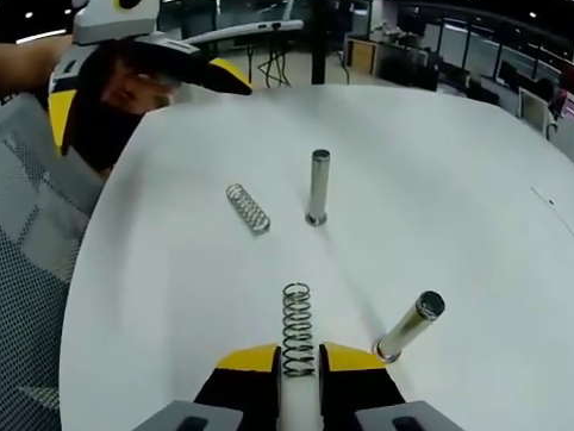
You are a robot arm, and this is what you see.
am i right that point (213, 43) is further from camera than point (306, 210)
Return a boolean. true
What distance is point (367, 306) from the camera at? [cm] 13.7 cm
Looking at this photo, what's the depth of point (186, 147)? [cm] 30.4 cm
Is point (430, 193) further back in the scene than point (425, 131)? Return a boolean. false
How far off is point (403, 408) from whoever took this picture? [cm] 4.9 cm
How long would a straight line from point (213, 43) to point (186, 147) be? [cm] 25.3 cm
